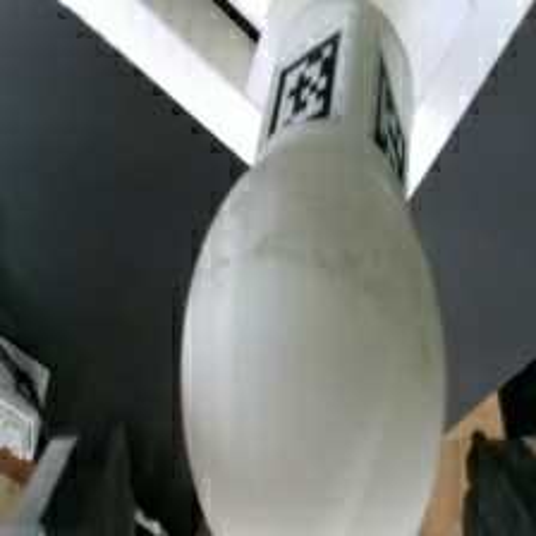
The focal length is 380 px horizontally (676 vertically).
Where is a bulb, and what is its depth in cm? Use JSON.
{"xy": [314, 355], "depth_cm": 6.7}
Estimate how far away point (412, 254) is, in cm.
7.8
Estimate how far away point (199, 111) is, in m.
0.189
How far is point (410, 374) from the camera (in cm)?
7.0
